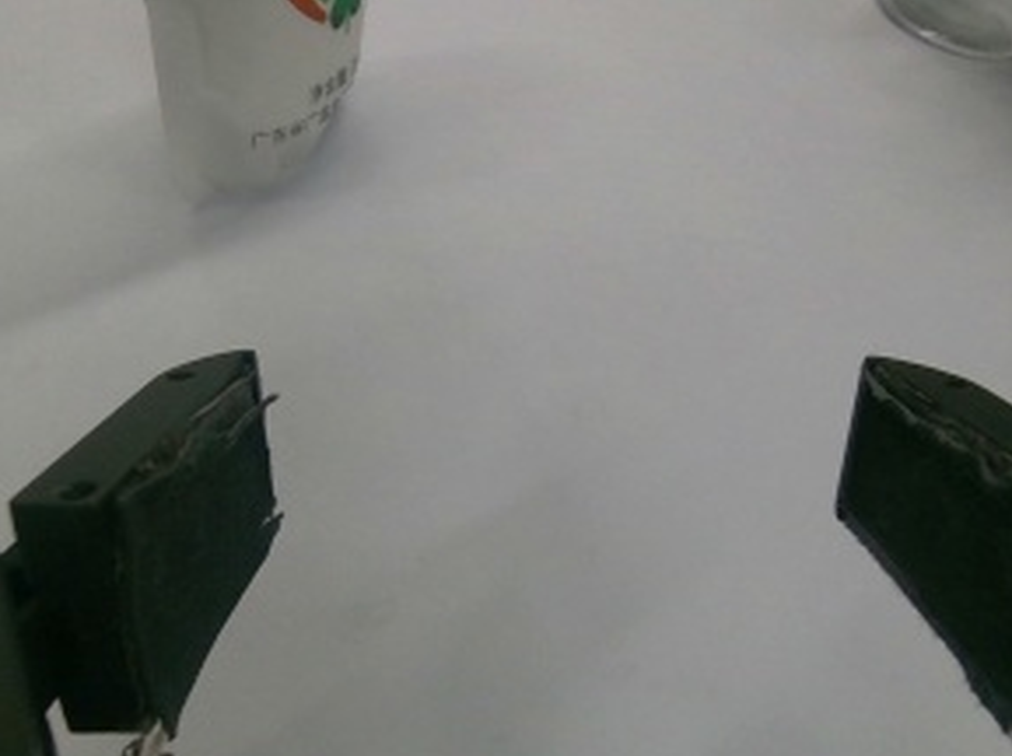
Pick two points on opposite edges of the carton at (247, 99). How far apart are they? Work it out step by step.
True size ≈ 5.0 cm
Edge pixels: (159, 99), (341, 99)
Size in pixels = 341 − 159 = 182 px
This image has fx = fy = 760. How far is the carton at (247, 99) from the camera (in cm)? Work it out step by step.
Distance from the camera = focal length × true size / size in pixels = 760 × 5.0 / 182 = 20.9 cm
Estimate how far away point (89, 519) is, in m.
0.069
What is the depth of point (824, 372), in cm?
22.4
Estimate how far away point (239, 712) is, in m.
0.144
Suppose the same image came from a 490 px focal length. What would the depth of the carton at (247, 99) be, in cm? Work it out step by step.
Distance from the camera = focal length × true size / size in pixels = 490 × 5.0 / 182 = 13.5 cm
